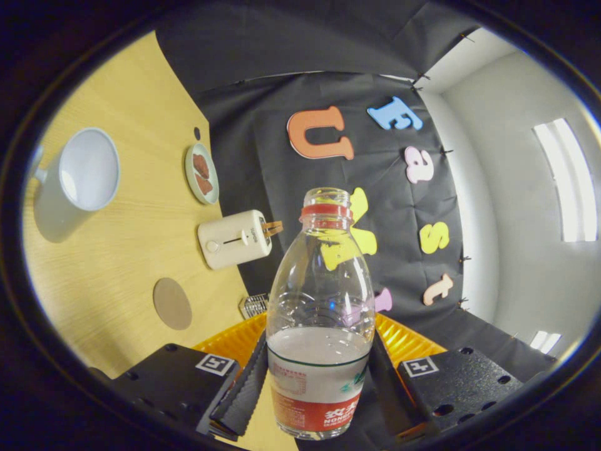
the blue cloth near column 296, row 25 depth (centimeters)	not in view
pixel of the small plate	column 202, row 173
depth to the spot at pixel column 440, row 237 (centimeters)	105.0
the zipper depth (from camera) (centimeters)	no zipper visible
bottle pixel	column 320, row 313
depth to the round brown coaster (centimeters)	25.3
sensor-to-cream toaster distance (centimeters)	44.1
